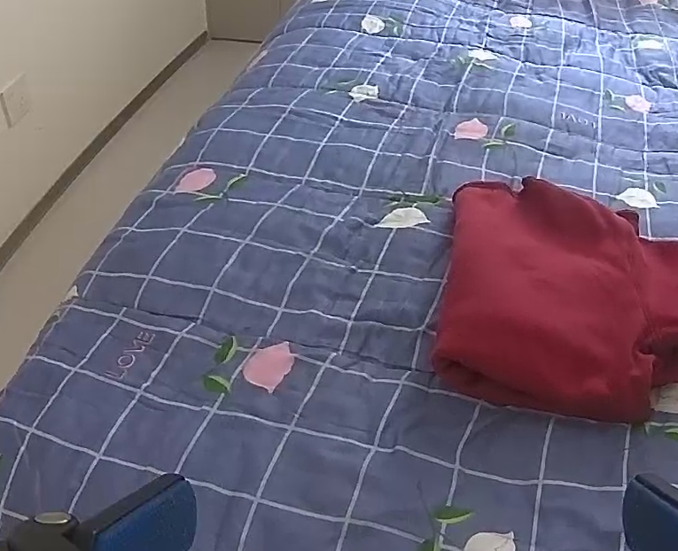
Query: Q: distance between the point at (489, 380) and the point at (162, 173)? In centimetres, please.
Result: Approximately 47.6 cm.
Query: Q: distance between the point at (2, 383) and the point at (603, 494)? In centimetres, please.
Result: Approximately 121.5 cm.
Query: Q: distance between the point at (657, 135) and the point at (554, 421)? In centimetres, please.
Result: Approximately 54.2 cm.
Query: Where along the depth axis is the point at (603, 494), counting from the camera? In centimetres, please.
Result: About 47.8 cm from the camera.
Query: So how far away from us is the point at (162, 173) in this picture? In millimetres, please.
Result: Maybe 797 mm.
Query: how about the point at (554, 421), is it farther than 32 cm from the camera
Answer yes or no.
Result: yes
